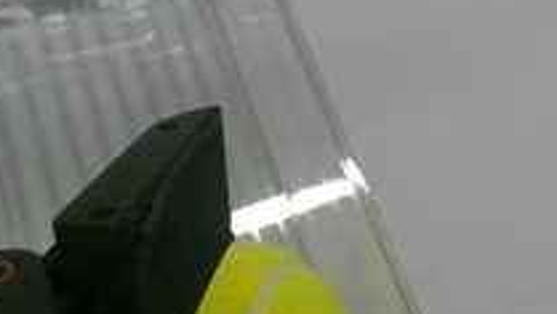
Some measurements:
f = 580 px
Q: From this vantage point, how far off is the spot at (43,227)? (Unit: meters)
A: 0.219
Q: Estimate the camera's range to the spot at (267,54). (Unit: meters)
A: 0.252
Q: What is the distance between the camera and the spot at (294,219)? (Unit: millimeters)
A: 228
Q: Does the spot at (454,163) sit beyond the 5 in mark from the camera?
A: Yes.
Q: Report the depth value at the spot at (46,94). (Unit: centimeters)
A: 23.6
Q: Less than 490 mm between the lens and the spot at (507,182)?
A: Yes.
